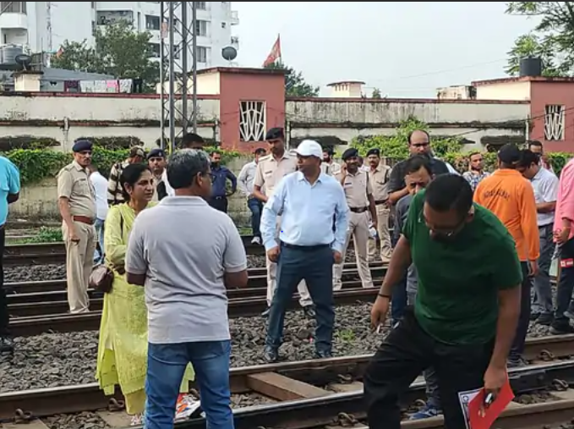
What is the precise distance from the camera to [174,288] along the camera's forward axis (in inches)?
190

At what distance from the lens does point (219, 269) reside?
193 inches

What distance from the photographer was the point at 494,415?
4684 mm

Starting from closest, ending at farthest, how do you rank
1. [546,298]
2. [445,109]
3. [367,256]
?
[546,298] < [367,256] < [445,109]

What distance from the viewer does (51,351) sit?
28.5 ft

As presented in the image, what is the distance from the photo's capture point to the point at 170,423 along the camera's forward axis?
4961 mm

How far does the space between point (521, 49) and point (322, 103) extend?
76.3ft

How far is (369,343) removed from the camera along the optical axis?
910 cm

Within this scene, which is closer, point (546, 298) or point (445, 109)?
point (546, 298)

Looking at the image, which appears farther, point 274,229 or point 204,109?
point 204,109

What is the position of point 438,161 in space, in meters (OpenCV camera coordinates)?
(1.22, -0.43, 7.31)

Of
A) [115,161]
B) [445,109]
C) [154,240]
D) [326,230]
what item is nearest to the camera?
[154,240]

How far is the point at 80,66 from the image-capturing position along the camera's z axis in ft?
217

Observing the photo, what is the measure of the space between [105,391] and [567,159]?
28.4 m

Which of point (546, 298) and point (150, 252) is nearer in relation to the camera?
point (150, 252)

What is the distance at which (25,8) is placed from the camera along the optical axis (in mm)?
72250

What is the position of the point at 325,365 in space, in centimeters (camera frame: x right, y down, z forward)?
(33, 126, 762)

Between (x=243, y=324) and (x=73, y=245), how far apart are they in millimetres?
2054

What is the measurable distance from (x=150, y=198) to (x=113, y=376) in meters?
1.21

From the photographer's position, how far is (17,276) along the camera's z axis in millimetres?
13875

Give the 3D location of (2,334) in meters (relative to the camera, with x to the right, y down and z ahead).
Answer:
(-2.68, 1.13, 8.55)

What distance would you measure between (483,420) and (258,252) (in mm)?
12134

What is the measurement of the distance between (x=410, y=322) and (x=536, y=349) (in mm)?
4086
